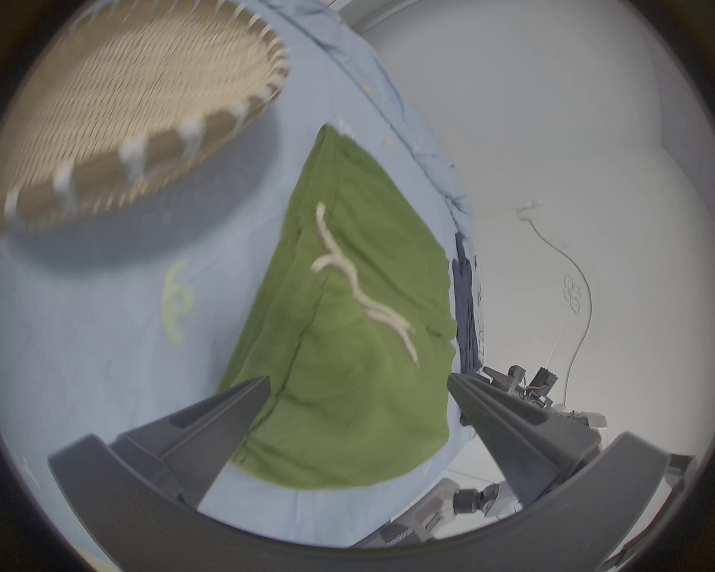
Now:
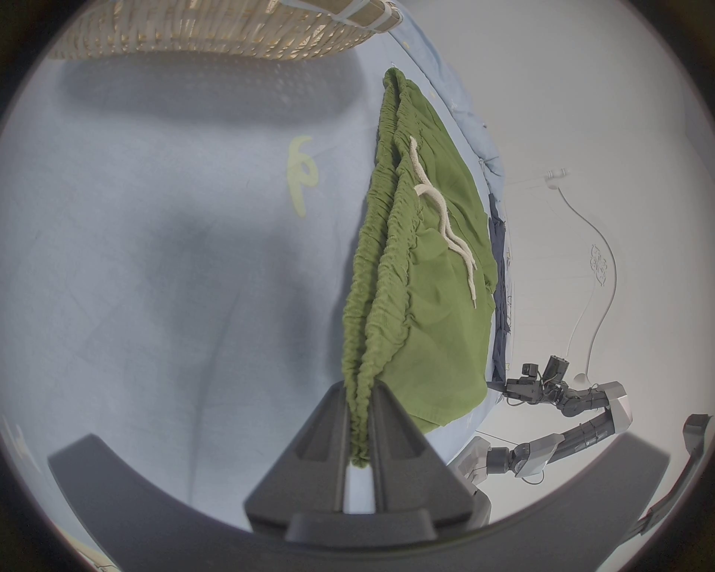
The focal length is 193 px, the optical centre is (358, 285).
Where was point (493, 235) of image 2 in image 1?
[458, 277]
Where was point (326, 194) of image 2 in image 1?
[202, 317]
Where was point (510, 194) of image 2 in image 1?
[481, 228]
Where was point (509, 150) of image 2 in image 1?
[482, 184]
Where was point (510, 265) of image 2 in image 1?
[481, 299]
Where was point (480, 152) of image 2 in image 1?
[447, 192]
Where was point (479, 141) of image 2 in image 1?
[444, 181]
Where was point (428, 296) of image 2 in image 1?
[306, 406]
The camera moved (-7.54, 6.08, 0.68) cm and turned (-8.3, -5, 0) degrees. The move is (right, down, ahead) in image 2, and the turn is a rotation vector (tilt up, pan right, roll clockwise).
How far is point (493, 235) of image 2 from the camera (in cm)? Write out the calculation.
Same point in image 1: (458, 277)
Lens distortion: too large to triangulate
Depth by eye ≈ 60.0 cm
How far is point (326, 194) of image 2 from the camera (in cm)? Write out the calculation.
Same point in image 1: (202, 317)
Lens distortion: too large to triangulate
Depth by eye ≈ 11.0 cm
